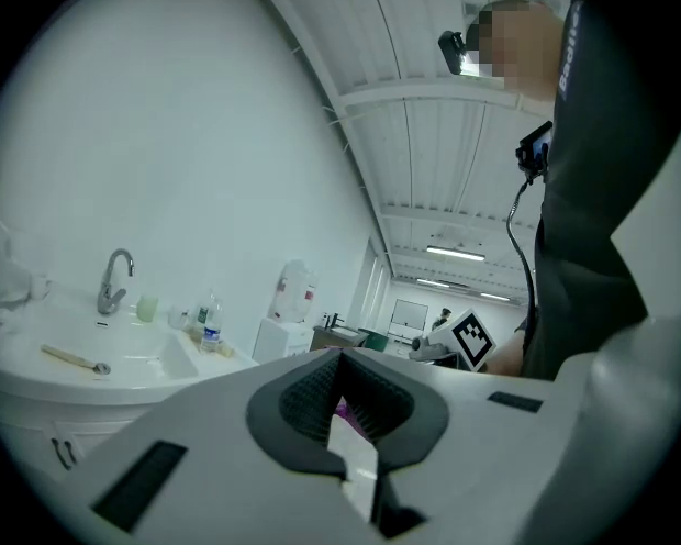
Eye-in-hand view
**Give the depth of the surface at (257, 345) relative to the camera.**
1.09 m.

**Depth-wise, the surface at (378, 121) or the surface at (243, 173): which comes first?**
The surface at (243, 173).

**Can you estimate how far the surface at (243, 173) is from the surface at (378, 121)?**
1.58 m.

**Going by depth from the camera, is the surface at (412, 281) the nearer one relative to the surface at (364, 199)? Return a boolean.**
False

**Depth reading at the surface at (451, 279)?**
4.35 m.

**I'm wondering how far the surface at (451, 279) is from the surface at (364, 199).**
3.65 m.

